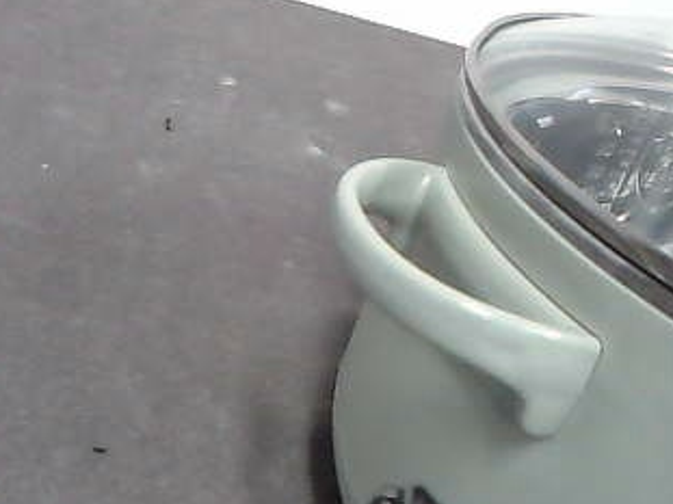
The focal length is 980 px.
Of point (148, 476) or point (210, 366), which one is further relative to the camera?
point (210, 366)

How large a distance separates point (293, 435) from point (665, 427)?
6.43 inches

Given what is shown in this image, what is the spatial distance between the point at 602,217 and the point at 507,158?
0.031 m

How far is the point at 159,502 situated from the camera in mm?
278

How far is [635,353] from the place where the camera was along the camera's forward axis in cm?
17.7

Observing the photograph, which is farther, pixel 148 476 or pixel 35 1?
pixel 35 1

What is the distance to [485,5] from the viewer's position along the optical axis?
0.773m

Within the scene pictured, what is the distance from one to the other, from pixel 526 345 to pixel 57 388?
0.586ft

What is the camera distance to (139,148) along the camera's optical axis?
0.470 meters

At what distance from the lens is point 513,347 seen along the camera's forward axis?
0.600 feet

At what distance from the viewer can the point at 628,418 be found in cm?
18.0

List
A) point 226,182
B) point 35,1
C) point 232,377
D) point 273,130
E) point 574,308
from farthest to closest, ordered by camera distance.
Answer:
1. point 35,1
2. point 273,130
3. point 226,182
4. point 232,377
5. point 574,308

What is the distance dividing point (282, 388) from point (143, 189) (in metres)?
0.139

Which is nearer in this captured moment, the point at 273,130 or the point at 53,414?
the point at 53,414

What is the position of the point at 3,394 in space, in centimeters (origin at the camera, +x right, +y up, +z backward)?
(-10.0, -4.3, -30.1)

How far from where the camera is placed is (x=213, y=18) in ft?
2.179

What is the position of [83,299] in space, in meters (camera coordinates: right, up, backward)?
(-0.089, -0.017, -0.354)

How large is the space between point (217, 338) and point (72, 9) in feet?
1.064

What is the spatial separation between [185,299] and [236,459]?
3.43 inches

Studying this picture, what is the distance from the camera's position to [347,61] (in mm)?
664

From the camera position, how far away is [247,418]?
0.320 m

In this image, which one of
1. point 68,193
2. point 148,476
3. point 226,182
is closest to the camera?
point 148,476

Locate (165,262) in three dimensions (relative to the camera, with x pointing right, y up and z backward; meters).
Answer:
(-0.066, -0.005, -0.390)
